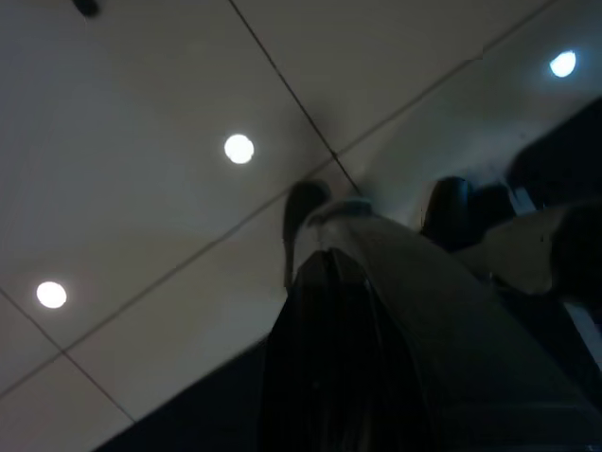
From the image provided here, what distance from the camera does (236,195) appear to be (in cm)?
61.8

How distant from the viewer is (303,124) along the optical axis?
2.009 feet

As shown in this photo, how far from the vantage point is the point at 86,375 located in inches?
25.37

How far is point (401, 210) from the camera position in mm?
649

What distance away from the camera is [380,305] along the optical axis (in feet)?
0.268

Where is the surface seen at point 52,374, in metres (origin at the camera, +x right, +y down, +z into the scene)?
(-0.411, 0.246, 0.638)

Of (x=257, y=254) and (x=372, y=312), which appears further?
(x=257, y=254)

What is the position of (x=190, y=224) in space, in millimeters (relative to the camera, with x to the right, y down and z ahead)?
(-176, -4, 619)

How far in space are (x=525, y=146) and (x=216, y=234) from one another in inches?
21.76

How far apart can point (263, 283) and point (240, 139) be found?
0.778 ft

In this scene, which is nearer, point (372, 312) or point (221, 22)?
point (372, 312)

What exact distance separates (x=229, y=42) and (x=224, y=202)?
0.243m

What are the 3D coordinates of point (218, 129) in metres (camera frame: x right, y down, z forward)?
(-0.128, -0.150, 0.599)

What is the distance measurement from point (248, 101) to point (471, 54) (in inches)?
14.84

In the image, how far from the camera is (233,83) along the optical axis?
1.936 ft

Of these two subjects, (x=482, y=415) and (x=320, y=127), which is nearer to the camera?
(x=482, y=415)

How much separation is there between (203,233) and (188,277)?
7.7cm

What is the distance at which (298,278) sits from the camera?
0.303 feet

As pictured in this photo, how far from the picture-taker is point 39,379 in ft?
2.089

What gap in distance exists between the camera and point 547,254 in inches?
14.14

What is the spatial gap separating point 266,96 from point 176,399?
1.751 feet
